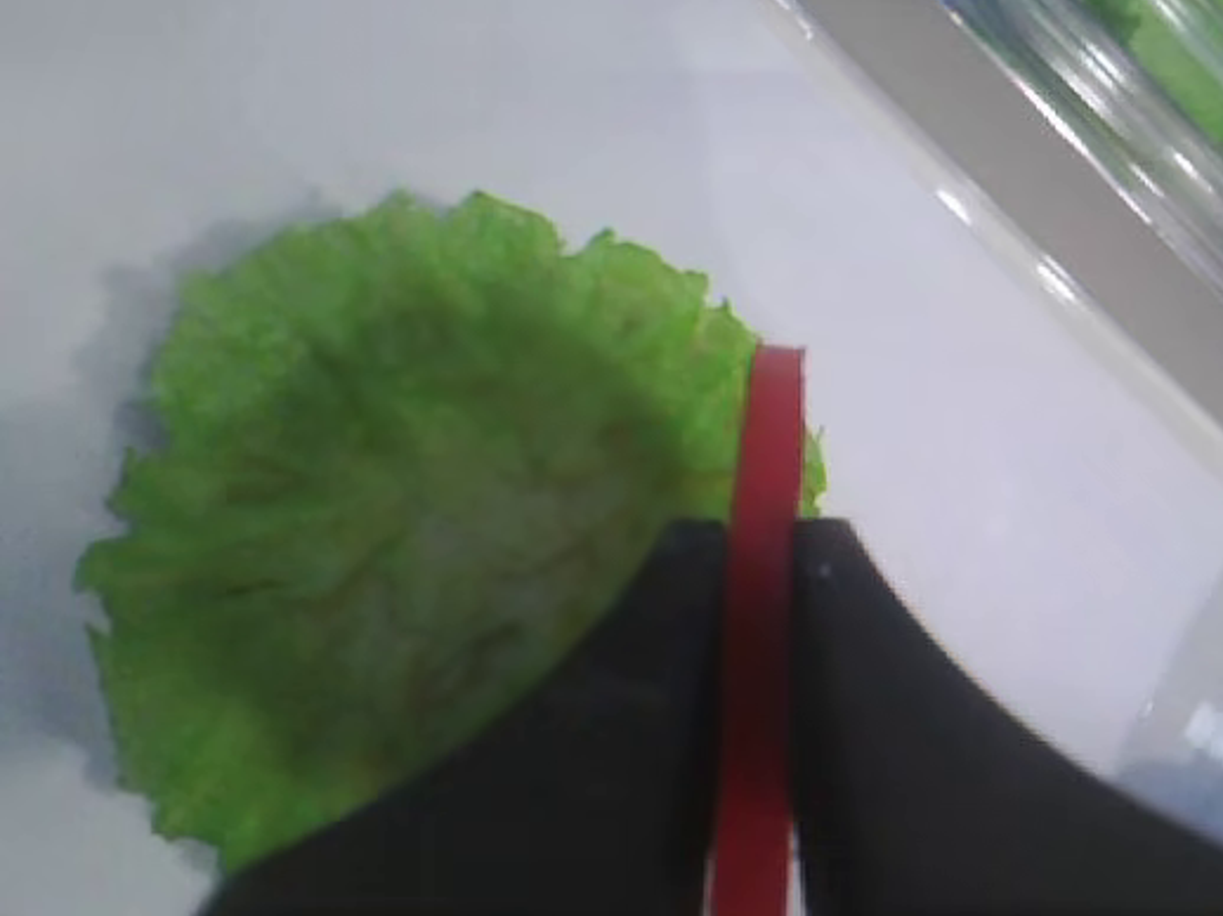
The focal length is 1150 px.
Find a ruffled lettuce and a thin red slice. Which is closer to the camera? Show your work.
Ruffled lettuce: pixel (400, 504), depth ≈ 18.2 cm
Thin red slice: pixel (759, 548), depth ≈ 11.8 cm
Depths: 11.8 < 18.2
Closer to the camera: thin red slice
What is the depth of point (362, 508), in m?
0.18
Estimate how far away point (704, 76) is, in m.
0.23
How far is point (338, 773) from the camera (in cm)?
17.7
